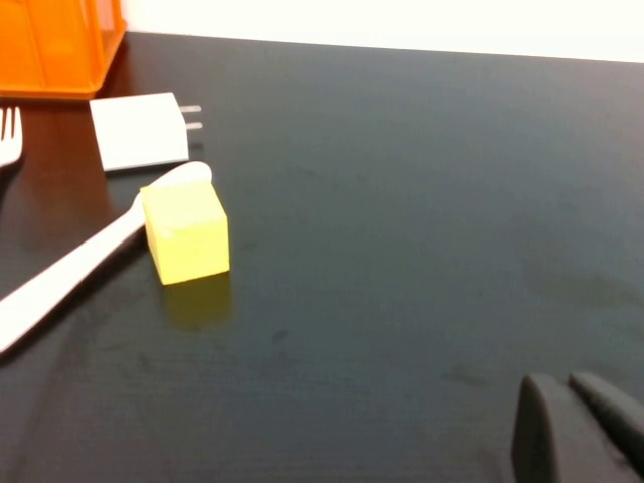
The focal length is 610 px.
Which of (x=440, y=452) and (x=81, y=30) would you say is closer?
(x=440, y=452)

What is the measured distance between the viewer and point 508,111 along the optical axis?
0.480 m

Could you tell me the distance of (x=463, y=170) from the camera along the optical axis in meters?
0.411

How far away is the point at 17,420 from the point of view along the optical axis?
0.244 metres

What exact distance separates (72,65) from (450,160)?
26.9 centimetres

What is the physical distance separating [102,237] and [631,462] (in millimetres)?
279

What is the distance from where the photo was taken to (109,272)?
1.020ft

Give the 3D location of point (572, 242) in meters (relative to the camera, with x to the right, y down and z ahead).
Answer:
(0.148, -0.008, 0.361)

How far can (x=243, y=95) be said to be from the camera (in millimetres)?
468

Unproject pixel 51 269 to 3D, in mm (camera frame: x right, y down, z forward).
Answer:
(-129, 7, 297)

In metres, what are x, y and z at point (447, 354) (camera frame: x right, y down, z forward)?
(0.060, 0.047, 0.288)

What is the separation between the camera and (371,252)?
34.0cm

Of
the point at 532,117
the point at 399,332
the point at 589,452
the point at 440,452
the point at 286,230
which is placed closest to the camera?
the point at 589,452

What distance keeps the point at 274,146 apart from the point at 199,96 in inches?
3.44

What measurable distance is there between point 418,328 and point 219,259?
0.347 ft

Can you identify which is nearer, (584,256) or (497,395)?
(497,395)

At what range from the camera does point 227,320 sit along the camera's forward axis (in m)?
0.293

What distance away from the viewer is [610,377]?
0.285 meters

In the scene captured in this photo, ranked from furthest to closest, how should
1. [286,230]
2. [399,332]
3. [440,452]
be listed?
[286,230]
[399,332]
[440,452]

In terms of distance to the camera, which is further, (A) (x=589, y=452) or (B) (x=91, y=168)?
(B) (x=91, y=168)

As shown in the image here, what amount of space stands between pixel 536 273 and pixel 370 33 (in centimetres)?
31.8

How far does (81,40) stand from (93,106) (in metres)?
0.069

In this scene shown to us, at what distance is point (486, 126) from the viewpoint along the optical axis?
1.507 ft
